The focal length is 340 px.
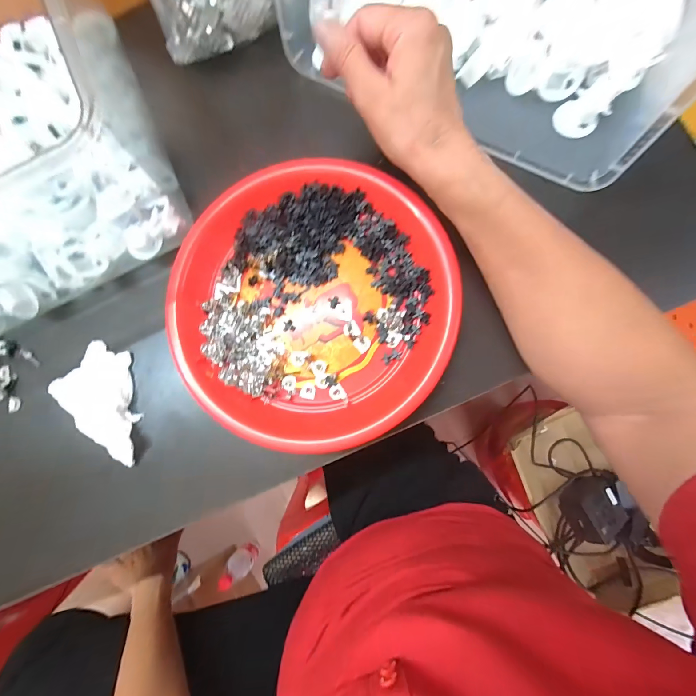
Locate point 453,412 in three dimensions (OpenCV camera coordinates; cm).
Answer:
(30.2, 18.5, 96.2)

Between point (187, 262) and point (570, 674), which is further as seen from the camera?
point (187, 262)

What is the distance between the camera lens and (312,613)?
1.142 feet

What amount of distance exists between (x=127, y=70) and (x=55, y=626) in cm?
62.5

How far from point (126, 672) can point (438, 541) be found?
35.8 centimetres

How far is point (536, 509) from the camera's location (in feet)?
1.800

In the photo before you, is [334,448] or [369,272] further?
[369,272]

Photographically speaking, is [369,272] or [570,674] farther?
[369,272]

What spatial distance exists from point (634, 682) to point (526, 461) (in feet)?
1.755

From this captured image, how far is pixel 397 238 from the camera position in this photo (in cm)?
27.8

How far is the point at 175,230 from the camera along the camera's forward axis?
288mm

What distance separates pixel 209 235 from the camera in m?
0.291

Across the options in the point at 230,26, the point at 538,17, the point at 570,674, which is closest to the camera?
the point at 570,674

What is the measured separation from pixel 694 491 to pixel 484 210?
0.630ft

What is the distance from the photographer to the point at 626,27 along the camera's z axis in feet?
0.812

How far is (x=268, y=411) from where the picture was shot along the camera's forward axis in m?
0.273

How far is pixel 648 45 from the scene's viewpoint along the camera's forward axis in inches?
9.43

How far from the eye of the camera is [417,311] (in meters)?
0.271

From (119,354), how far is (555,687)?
37.4cm

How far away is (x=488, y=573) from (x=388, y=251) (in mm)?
281

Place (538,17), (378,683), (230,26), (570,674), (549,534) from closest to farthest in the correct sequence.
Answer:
1. (570,674)
2. (378,683)
3. (538,17)
4. (230,26)
5. (549,534)

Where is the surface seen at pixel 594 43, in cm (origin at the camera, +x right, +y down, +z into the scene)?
(18.9, -23.4, 25.8)

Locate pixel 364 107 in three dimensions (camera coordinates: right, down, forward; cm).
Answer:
(1.1, -15.7, 22.0)
